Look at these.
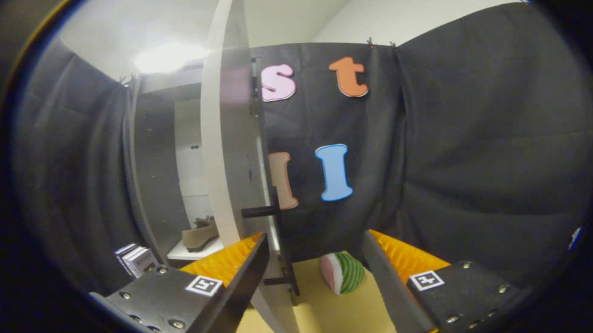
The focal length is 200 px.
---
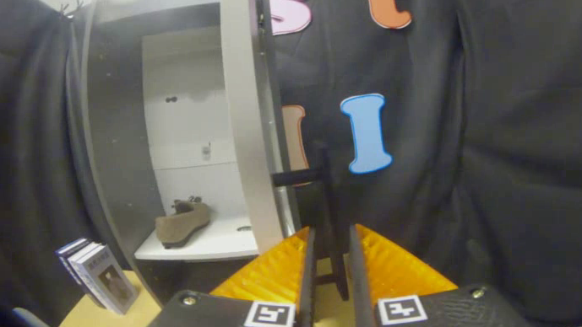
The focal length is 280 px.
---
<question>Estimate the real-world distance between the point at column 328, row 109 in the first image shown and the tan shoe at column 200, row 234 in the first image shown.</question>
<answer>Approximately 0.816 meters.</answer>
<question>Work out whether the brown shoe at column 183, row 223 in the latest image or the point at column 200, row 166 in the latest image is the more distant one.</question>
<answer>The point at column 200, row 166 in the latest image.</answer>
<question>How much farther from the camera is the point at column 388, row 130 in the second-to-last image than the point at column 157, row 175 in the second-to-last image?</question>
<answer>Approximately 0.320 meters.</answer>
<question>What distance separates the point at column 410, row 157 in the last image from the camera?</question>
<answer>Approximately 0.849 meters.</answer>
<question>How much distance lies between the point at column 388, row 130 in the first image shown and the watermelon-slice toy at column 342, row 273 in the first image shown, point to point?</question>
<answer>Approximately 0.776 meters.</answer>
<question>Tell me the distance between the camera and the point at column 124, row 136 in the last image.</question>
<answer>Approximately 0.568 meters.</answer>
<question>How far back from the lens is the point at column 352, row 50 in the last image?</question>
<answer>Approximately 0.752 meters.</answer>
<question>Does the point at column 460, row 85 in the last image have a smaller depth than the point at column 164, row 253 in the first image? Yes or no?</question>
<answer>No.</answer>
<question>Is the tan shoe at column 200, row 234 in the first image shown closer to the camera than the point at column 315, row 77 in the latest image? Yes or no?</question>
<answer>Yes.</answer>
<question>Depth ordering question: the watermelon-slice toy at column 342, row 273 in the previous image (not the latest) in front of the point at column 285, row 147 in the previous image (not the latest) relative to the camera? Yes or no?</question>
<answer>Yes.</answer>
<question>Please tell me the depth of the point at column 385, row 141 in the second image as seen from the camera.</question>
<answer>Approximately 0.847 meters.</answer>
